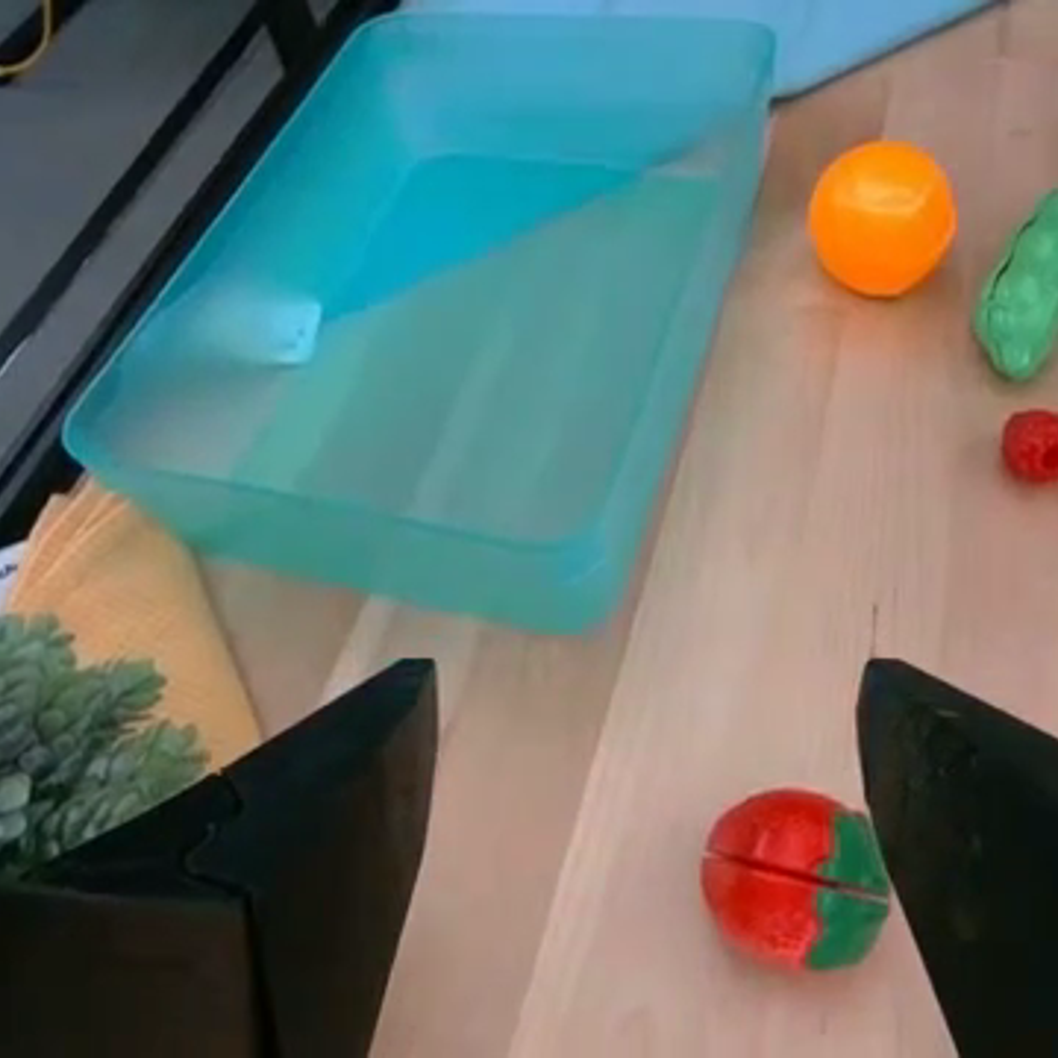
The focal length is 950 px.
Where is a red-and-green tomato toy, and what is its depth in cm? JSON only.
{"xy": [797, 886], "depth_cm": 22.5}
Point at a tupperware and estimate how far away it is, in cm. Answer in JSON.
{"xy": [386, 401], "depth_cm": 38.3}
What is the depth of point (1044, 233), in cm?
34.0
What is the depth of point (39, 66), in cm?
237.5
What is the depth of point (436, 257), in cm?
42.8
